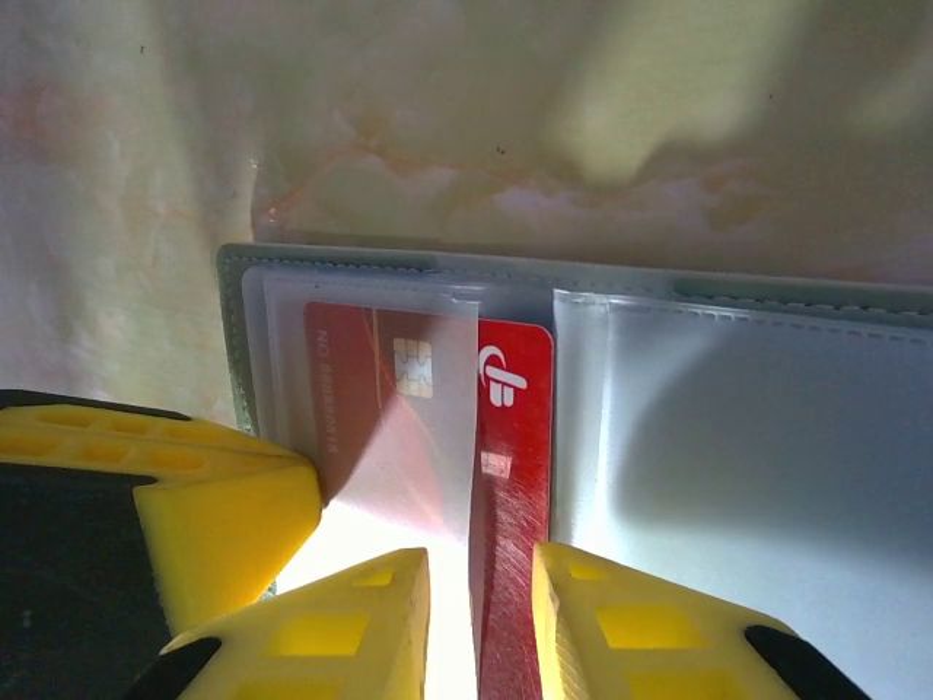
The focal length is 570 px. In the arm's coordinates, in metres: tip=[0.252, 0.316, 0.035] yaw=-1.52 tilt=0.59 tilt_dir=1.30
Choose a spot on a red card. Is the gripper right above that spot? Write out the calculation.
Red card: pixel (513, 439)
Spot straight below the gripper: (516, 537)
Error right in the image ≈ 0.000 m
Error up in the image ≈ 0.019 m
Image right, in the arm's axes = (cos(yaw), sin(yaw)) = (cos(-1.52), sin(-1.52)) = (0.051, -0.999)
Image up, in the arm's axes = (-sin(yaw), cos(yaw)) = (0.999, 0.051)
Move = error right · image right + error up · image up = 0.000 · (0.051, -0.999) + 0.019 · (0.999, 0.051) = (0.019, 0.001) m
Goal = tip + move = (0.252, 0.316) + (0.019, 0.001) = (0.271, 0.317) m
Length of the move = √(0.019² + 0.001²) = 0.019 m
Lined up (within 0.02 m)? 0.019 < 0.02, so yes
